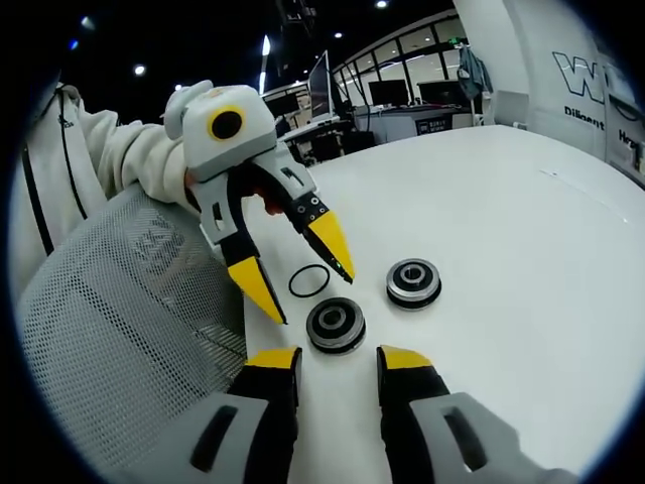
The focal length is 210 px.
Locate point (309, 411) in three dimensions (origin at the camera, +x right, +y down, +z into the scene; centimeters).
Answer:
(-1.5, 10.6, 10.8)

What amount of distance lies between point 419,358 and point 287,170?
0.516ft

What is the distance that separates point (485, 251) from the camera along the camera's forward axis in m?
0.171

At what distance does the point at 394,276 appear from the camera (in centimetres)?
16.2

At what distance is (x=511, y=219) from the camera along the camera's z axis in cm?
19.2

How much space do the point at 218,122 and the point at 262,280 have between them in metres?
0.113

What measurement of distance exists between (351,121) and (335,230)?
25.14 inches

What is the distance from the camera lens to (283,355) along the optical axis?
0.095 meters

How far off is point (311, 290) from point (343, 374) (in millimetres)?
90

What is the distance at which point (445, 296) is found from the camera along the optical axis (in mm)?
150

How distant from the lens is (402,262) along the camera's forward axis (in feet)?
0.555

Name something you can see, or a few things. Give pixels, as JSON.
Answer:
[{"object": "loose ring", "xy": [309, 281]}]

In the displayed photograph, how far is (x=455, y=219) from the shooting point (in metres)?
0.224

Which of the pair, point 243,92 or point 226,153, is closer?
point 243,92

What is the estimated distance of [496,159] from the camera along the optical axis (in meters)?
0.344

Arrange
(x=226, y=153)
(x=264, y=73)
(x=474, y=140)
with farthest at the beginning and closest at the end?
(x=264, y=73)
(x=474, y=140)
(x=226, y=153)

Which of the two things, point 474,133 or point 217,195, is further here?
point 474,133

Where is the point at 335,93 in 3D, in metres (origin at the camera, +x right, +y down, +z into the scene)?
(0.008, -0.500, 0.559)
